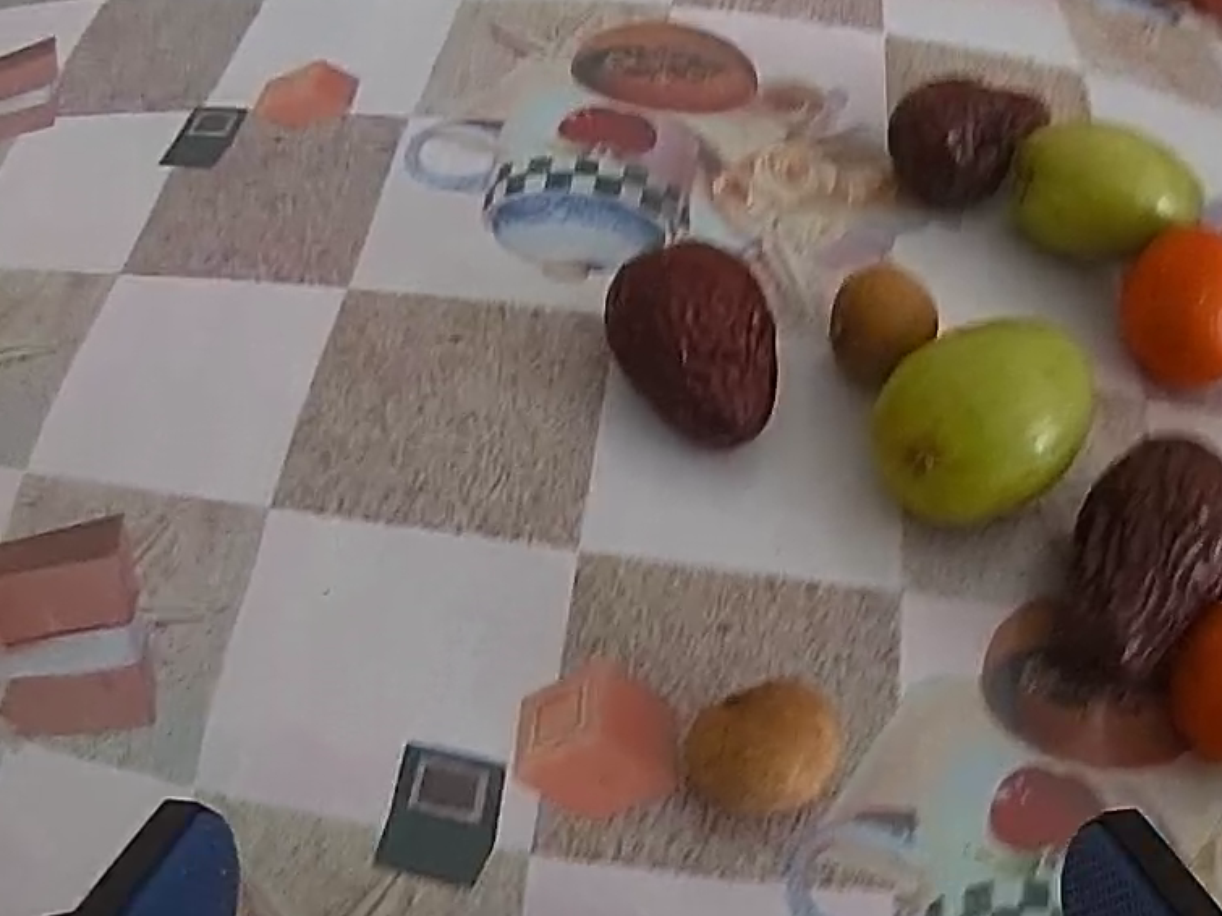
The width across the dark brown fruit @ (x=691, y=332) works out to 3 cm.
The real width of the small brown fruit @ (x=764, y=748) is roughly 3 cm.
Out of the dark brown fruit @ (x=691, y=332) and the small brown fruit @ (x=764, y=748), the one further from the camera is the dark brown fruit.
